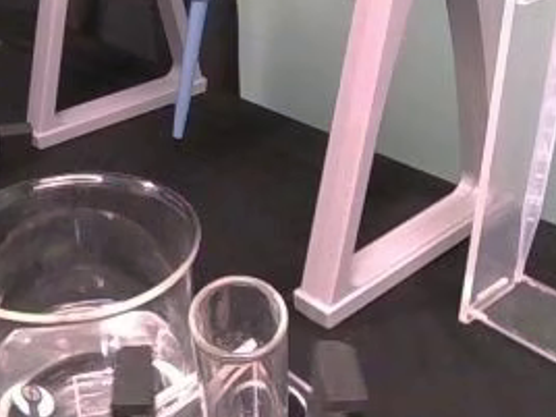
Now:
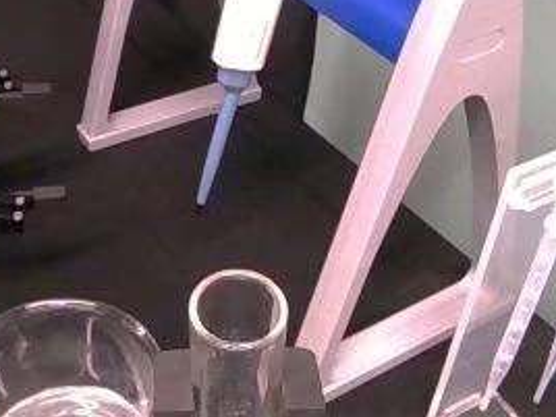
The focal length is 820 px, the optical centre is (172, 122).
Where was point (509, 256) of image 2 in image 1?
[522, 80]
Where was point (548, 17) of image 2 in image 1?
out of view
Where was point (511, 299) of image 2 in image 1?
[531, 128]
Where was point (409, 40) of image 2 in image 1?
out of view
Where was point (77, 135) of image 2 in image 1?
[23, 139]
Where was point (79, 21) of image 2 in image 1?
[5, 55]
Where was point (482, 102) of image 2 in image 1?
out of view
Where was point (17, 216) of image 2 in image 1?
out of view
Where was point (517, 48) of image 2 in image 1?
out of view
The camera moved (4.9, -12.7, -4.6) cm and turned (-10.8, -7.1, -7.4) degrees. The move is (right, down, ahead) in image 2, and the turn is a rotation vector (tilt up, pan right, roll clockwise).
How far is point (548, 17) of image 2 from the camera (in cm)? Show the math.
Match in image 1: out of view, so can't triangulate
Depth by eye ≈ 77.7 cm
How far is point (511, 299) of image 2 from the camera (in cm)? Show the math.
Match in image 1: (531, 128)
Lens distortion: small
Without the rotation = (531, 128) rotated by (10.8, 7.1, 7.4) degrees = (671, 25)
Disparity in y = 25 - 299 = -274 px
Pixels from centre = 25 - 122 = -97 px
Depth = (focal length × move down - pixels from centre × move ahead) / disparity = (820 × (-12.7) - (-97) × (-4.6)) / (-274) = (-10414 - 446.2) / (-274) = -10860.2 / (-274) = 39.6 cm
